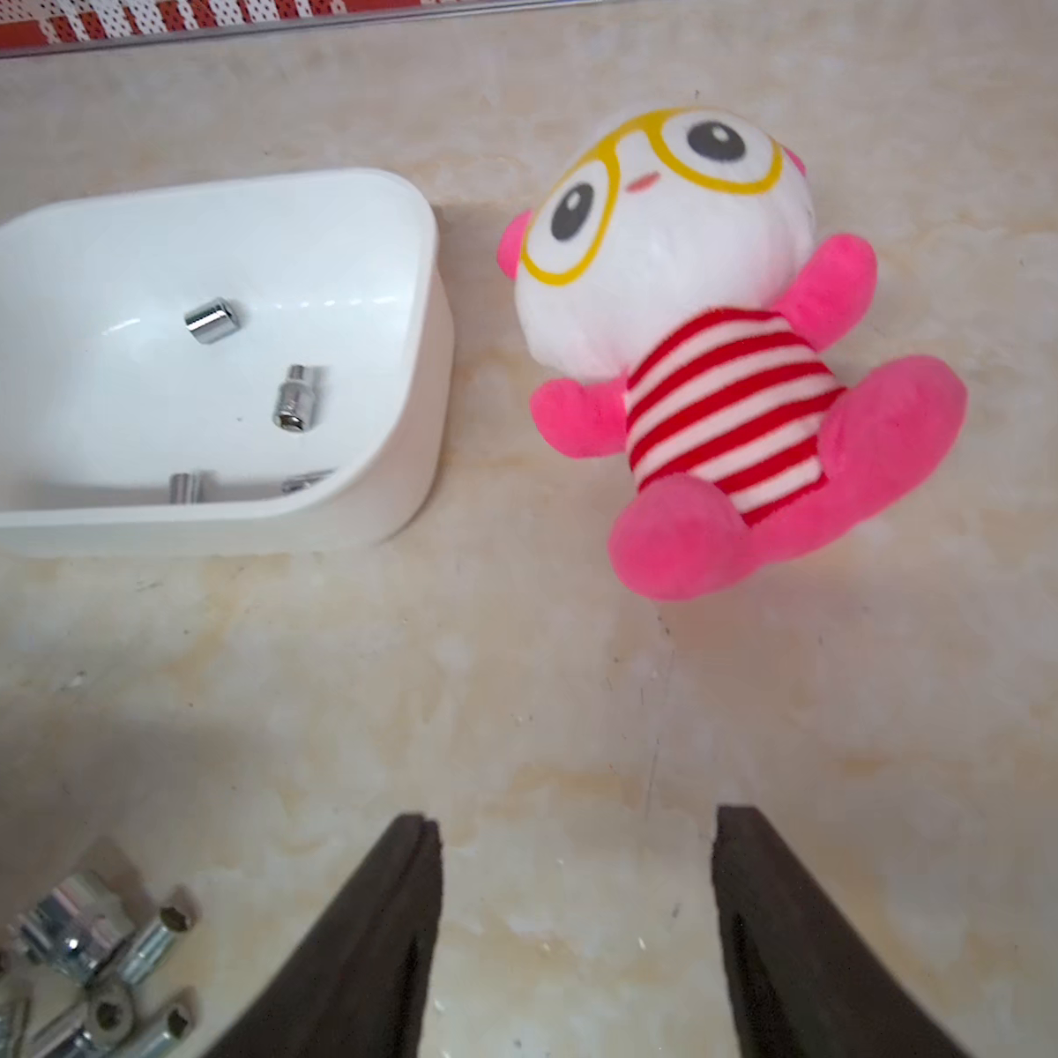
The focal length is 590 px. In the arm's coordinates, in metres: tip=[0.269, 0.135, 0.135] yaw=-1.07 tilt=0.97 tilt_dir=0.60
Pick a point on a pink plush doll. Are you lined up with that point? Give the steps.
Pink plush doll: pixel (683, 295)
Going straight down, the gripper lands at: (620, 864)
Offset right in the picture ~ 0.033 m
Offset up in the picture ~ 0.159 m
Picture right, in the arm's axes = (cos(yaw), sin(yaw)) = (cos(-1.07), sin(-1.07)) = (0.480, -0.877)
Picture up, in the arm's axes = (-sin(yaw), cos(yaw)) = (0.877, 0.480)
Move = offset right * picture right + offset up * picture up = 0.033 * (0.480, -0.877) + 0.159 * (0.877, 0.480) = (0.155, 0.047) m
Goal = tip + move = (0.269, 0.135) + (0.155, 0.047) = (0.424, 0.182) m
Distance to move = sqrt(0.155**2 + 0.047**2) = 0.162 m
Lined up (within 0.02 m)? 0.162 >= 0.02, so no
